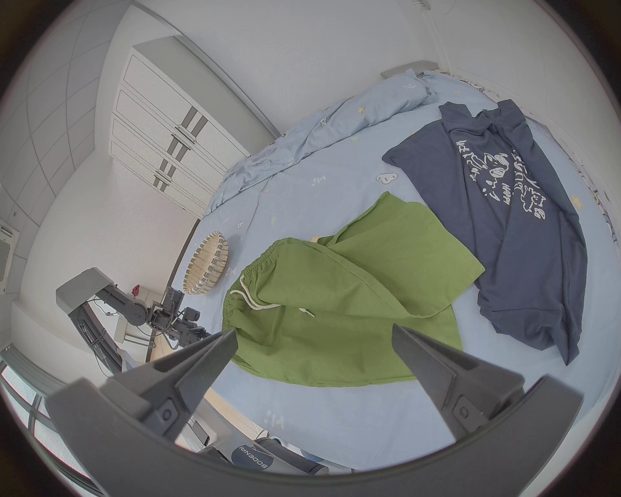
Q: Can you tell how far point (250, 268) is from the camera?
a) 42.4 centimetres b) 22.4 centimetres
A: a) 42.4 centimetres
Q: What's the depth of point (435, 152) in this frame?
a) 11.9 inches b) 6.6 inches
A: a) 11.9 inches
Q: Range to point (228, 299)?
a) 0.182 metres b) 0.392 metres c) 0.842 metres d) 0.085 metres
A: b) 0.392 metres
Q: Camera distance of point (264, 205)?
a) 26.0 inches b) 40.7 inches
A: a) 26.0 inches
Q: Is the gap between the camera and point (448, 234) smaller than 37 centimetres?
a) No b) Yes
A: b) Yes
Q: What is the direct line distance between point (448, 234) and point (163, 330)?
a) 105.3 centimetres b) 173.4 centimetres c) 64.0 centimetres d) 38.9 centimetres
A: c) 64.0 centimetres
